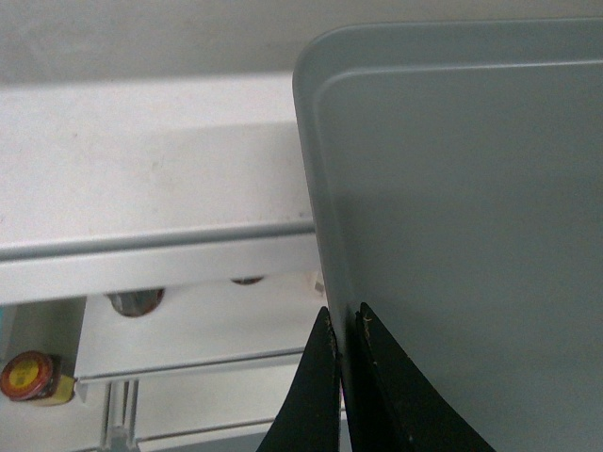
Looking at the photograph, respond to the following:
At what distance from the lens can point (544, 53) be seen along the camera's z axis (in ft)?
0.524

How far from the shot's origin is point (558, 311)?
10.8 cm

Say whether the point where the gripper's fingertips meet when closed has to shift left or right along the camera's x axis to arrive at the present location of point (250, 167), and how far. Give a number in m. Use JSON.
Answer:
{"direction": "left", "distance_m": 0.045}

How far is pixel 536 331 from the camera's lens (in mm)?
105

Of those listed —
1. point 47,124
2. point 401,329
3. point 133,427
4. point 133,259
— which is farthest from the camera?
point 133,427

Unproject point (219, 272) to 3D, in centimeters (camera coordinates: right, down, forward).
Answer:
(-5.4, 2.4, 23.0)

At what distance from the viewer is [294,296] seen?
1.707 feet

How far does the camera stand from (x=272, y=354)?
48.2 cm

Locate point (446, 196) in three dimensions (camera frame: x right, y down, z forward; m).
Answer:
(0.045, -0.012, 0.125)

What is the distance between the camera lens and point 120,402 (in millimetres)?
667

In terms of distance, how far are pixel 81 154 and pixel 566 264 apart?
263 mm

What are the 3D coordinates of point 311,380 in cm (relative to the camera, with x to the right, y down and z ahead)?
(0.1, 2.8, 7.1)

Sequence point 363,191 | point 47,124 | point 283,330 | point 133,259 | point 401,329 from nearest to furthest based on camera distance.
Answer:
point 401,329 < point 363,191 < point 133,259 < point 47,124 < point 283,330

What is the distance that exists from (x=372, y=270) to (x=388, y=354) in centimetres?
3.6

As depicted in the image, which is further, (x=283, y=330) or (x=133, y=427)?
(x=133, y=427)

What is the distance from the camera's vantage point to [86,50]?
302mm

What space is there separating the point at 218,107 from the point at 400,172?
0.182 metres

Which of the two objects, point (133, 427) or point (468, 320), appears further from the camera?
point (133, 427)

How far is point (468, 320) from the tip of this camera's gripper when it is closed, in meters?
0.036

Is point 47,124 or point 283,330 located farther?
point 283,330

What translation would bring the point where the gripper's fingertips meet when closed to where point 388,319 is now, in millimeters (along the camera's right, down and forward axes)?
(13, 1, 4)

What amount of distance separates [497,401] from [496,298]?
2.8 cm

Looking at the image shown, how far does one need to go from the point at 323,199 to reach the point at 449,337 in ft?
0.177

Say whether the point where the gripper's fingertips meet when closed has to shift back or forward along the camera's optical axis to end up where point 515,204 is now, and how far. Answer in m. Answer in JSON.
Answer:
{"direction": "forward", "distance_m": 0.025}

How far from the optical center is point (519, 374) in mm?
99

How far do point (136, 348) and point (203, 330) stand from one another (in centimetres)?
8.5

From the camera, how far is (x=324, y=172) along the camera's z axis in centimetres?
12.6
